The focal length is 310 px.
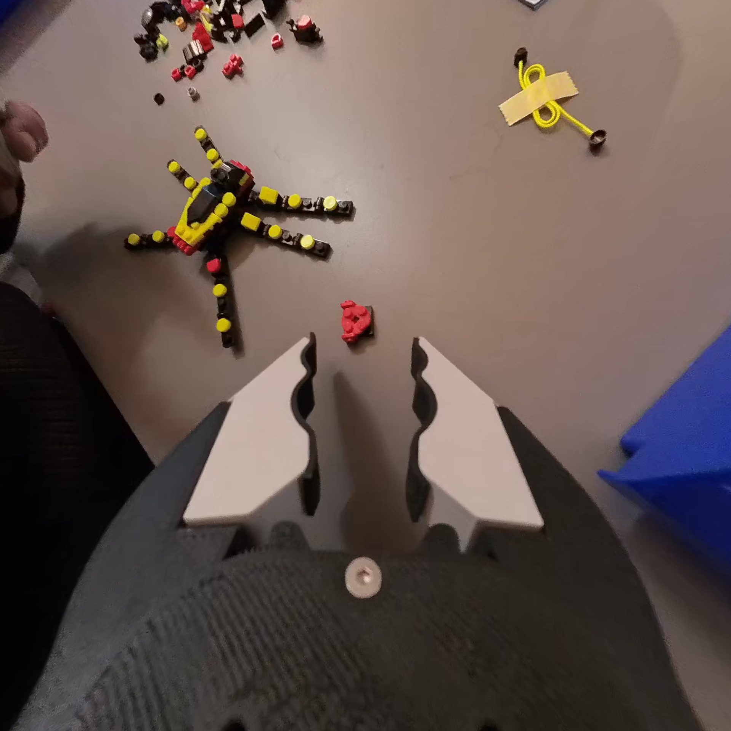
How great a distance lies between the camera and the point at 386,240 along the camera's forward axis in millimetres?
172

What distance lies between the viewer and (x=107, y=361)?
216mm

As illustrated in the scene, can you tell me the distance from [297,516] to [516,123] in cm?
20.9

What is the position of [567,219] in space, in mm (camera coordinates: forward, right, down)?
(146, 97, -70)

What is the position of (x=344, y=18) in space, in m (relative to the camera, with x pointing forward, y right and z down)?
(0.209, -0.014, -0.237)

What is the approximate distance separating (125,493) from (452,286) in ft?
0.753

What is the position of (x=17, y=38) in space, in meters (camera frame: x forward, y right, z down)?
(0.341, -0.385, -0.364)

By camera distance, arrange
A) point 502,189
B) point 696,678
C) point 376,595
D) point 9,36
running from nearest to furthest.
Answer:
point 376,595
point 696,678
point 502,189
point 9,36

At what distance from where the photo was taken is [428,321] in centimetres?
15.7

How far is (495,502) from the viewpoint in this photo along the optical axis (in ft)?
0.215

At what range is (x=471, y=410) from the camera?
0.090 metres

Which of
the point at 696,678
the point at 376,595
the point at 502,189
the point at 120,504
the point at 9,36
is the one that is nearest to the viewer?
the point at 376,595

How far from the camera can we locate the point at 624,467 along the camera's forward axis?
10.1 cm

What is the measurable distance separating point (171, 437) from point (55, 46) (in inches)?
17.22

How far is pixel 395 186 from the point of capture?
6.93 inches

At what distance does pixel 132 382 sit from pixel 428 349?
7.93 inches

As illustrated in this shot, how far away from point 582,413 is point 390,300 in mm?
103

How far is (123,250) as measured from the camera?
232 mm

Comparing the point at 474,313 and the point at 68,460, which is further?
the point at 68,460

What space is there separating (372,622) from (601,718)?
2.9cm

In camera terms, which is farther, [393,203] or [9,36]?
[9,36]

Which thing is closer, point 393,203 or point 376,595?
point 376,595

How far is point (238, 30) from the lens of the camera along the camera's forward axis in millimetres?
235
